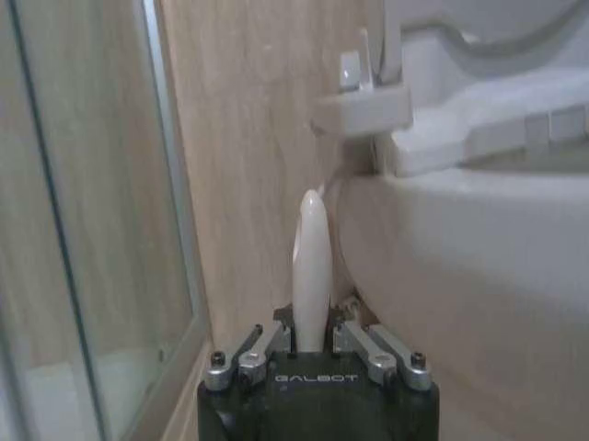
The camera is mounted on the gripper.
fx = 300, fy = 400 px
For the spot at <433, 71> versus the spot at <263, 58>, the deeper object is the spot at <263, 58>.
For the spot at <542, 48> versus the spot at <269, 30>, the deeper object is the spot at <269, 30>.
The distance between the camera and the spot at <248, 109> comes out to 701 millimeters.
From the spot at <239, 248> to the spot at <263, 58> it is 342 millimeters.
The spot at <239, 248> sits 714 millimeters from the camera.
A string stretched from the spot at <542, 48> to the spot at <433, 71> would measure 154 millimeters.
